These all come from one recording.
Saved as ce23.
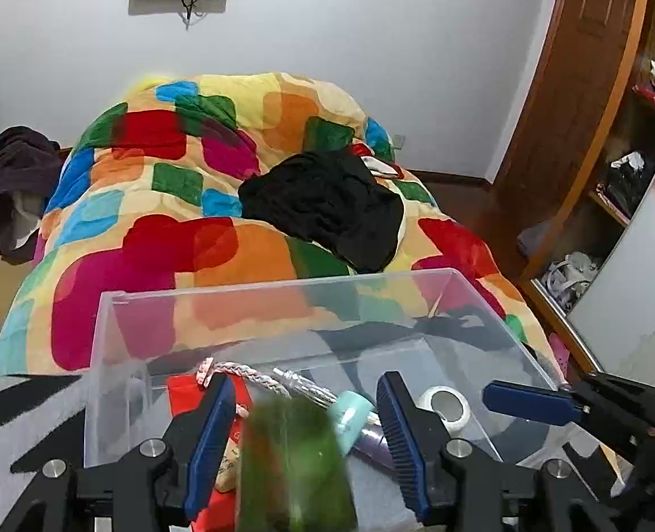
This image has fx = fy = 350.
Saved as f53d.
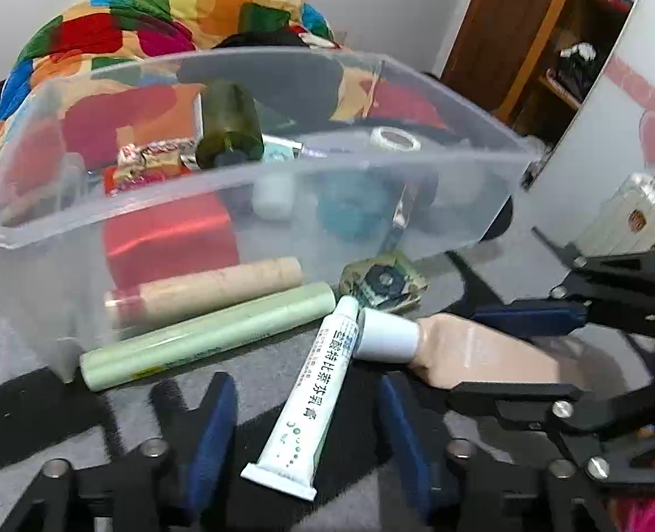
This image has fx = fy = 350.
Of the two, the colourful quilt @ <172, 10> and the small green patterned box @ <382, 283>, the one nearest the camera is the small green patterned box.
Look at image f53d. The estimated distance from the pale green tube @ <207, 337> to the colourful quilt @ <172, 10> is 80.8 centimetres.
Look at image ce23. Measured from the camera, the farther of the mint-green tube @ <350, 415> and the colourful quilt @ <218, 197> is the colourful quilt.
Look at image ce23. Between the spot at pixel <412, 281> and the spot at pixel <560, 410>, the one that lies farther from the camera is the spot at pixel <412, 281>.
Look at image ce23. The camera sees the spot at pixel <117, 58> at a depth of 111.1 centimetres.
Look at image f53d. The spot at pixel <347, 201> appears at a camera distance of 12.4 centimetres.
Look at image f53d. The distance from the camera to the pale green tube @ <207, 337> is 12.1 centimetres.
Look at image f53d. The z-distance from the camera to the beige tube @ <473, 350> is 14.0 centimetres.
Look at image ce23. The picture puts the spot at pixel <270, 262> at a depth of 44.5 centimetres.
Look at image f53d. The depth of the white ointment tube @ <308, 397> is 11.5 centimetres.
